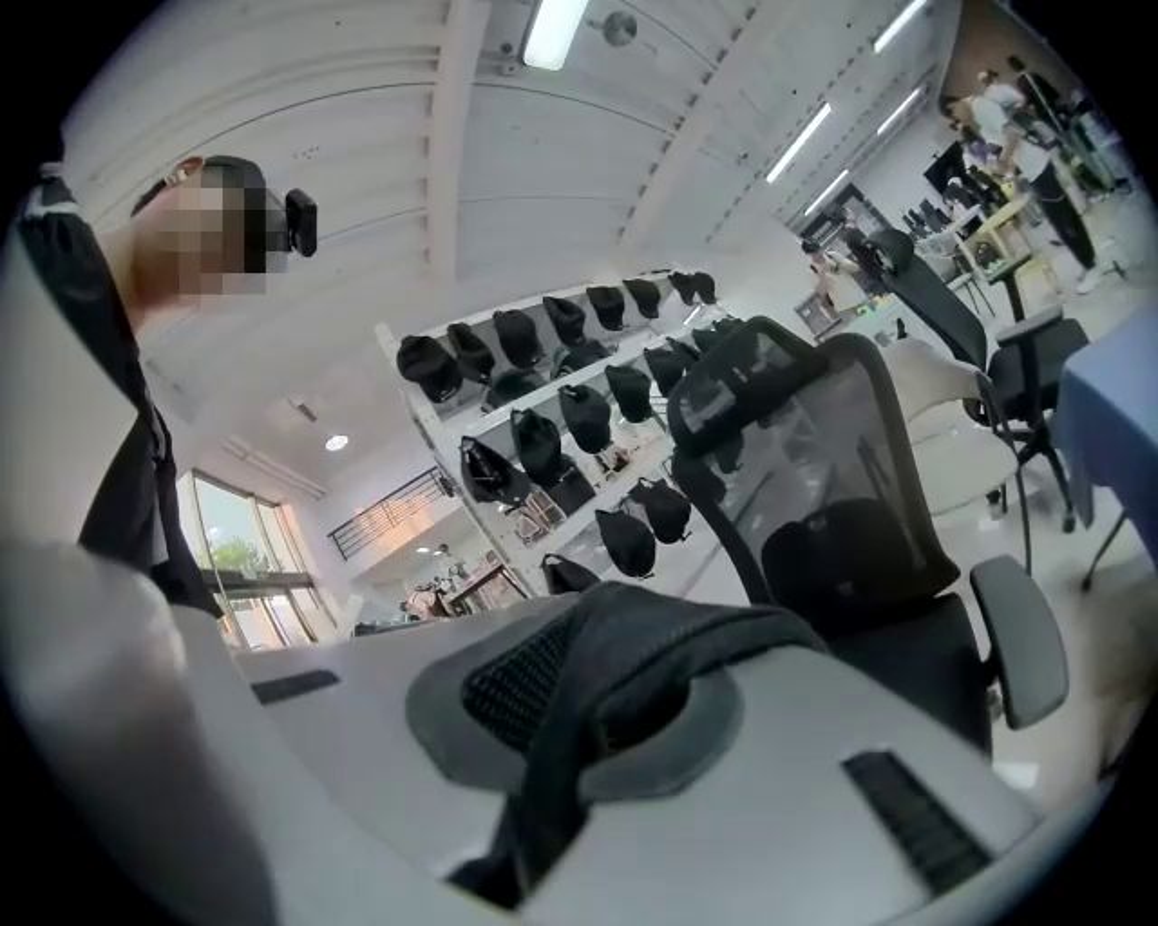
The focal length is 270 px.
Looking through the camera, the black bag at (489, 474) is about 29.7 inches away.
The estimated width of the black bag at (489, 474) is 8.4 inches.
